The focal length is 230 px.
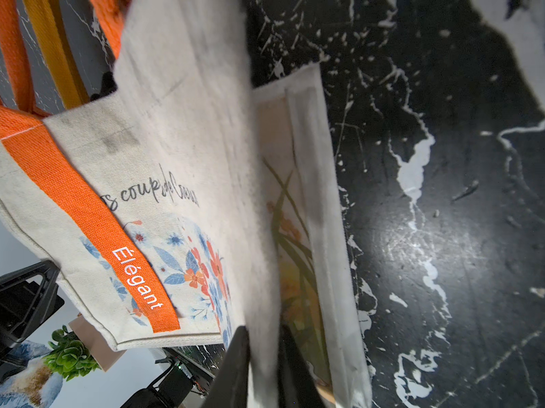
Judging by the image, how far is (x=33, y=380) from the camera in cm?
53.6

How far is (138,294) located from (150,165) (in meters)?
0.158

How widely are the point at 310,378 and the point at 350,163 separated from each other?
3.74 inches

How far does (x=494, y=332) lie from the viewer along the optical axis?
4.88 inches

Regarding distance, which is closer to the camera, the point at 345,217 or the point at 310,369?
the point at 310,369

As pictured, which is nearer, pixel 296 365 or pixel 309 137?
pixel 296 365

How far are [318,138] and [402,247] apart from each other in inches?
2.90

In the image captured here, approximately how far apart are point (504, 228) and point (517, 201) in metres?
0.013

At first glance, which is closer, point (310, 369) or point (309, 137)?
point (310, 369)

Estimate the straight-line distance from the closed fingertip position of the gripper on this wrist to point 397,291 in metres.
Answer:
0.094

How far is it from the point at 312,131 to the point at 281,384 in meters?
0.109

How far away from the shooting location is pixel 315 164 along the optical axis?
0.134 meters

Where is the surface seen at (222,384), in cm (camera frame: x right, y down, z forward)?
(-1.4, 4.8, 6.4)

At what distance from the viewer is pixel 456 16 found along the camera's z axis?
8.5 centimetres

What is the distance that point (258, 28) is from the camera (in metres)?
0.122

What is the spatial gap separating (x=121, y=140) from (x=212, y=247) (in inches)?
4.16

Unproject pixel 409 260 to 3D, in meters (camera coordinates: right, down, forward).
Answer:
(0.077, 0.030, 0.132)

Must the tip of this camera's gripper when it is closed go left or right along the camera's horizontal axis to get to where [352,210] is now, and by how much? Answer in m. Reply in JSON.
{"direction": "right", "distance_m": 0.050}

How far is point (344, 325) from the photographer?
169mm

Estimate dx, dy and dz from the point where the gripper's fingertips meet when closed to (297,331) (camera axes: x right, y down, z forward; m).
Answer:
(0.021, 0.033, 0.069)

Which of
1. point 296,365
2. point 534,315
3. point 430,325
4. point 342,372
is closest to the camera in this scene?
point 296,365

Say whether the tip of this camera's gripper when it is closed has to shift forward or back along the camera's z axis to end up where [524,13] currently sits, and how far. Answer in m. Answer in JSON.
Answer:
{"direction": "back", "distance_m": 0.017}

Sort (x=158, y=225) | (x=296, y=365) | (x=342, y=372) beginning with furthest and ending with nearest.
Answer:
(x=158, y=225)
(x=342, y=372)
(x=296, y=365)

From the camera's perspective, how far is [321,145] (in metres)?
0.129

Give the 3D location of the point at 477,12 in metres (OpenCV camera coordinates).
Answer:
(0.070, -0.061, 0.082)

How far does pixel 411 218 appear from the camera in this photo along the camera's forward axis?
0.398 feet

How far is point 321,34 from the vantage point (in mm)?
108
